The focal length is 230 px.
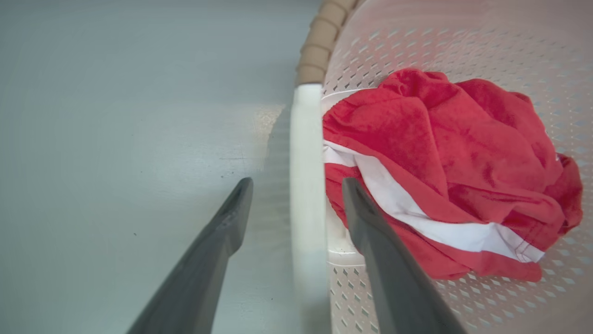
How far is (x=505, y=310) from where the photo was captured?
0.162 meters

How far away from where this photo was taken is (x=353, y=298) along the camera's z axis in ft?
0.596

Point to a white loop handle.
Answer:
[305, 163]

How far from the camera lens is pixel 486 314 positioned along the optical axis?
0.163m
